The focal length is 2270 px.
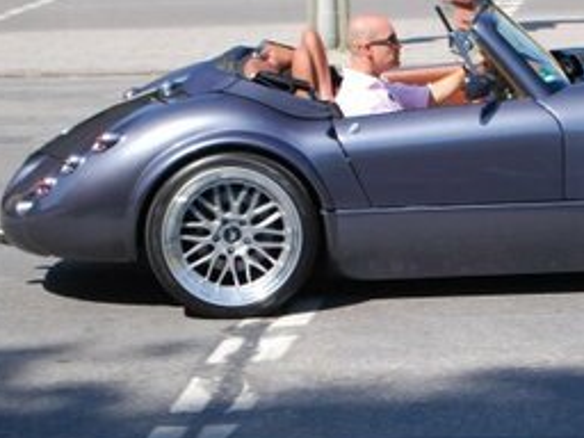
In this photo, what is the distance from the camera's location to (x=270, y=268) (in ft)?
30.1

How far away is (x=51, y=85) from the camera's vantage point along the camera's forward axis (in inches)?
696

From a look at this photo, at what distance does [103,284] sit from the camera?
10.1m

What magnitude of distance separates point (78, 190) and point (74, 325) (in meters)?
0.54

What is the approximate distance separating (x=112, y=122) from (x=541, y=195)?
1837mm

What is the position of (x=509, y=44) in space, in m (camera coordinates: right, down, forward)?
(0.89, -0.71, 9.23)

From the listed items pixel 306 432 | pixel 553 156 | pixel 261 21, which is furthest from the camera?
pixel 261 21

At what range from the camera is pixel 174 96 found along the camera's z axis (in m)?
9.58

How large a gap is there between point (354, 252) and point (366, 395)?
54.0 inches

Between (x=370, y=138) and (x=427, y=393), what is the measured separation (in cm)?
156

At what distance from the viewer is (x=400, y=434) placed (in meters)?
7.34

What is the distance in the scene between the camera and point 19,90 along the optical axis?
17.5 meters

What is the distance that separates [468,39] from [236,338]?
68.7 inches

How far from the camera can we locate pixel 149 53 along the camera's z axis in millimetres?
19200

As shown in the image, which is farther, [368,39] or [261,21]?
[261,21]

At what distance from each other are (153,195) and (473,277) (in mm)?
1450

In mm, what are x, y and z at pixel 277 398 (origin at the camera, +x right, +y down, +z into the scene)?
(-50, 620, 7922)

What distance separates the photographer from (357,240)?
30.0ft

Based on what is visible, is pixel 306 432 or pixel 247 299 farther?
pixel 247 299

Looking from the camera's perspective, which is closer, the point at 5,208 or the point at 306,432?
the point at 306,432

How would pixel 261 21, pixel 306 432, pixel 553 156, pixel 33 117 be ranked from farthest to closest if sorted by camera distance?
pixel 261 21 → pixel 33 117 → pixel 553 156 → pixel 306 432

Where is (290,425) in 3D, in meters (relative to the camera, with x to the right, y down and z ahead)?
(0.00, 0.68, 7.54)

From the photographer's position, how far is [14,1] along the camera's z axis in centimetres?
2580
